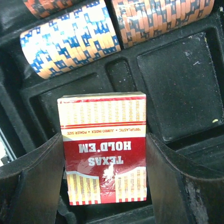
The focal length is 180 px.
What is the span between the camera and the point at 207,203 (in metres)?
0.054

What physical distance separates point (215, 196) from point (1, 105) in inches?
6.19

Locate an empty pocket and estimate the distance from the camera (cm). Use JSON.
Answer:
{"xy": [173, 88], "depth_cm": 17.3}

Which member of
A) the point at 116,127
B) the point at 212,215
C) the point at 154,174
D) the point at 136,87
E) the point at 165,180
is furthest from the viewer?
the point at 136,87

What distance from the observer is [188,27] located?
0.471 ft

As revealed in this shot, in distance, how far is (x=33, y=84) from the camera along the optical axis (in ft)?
0.530

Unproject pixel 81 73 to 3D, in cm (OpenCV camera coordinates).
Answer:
(-2.6, -3.3, 15.6)

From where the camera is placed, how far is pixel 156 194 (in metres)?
0.106

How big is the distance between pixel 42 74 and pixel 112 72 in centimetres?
6.1

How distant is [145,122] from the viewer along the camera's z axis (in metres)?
0.137

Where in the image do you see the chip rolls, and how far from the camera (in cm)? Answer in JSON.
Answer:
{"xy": [71, 42], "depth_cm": 13.0}

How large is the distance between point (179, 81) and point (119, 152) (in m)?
0.089

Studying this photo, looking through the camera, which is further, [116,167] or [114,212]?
[114,212]

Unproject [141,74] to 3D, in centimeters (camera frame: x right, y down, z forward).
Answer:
(2.7, -3.4, 16.6)

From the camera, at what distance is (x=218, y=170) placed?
0.607 ft

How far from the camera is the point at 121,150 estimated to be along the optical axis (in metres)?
0.142

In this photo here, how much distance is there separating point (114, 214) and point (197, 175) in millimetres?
155

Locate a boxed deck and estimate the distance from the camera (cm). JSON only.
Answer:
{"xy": [103, 121], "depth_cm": 13.7}

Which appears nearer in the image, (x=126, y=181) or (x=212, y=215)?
(x=212, y=215)

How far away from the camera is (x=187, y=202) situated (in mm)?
61
